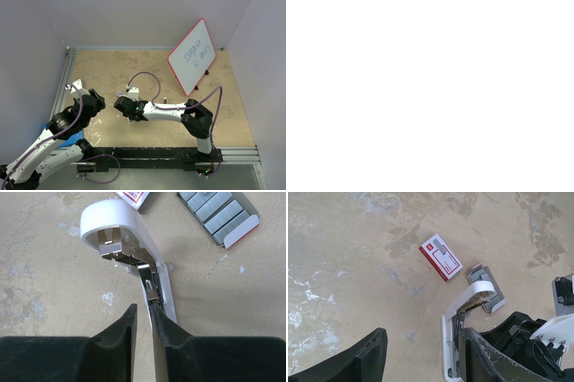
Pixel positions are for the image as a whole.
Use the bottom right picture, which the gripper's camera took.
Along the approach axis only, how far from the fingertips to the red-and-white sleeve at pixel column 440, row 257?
That'd be 22.7 cm.

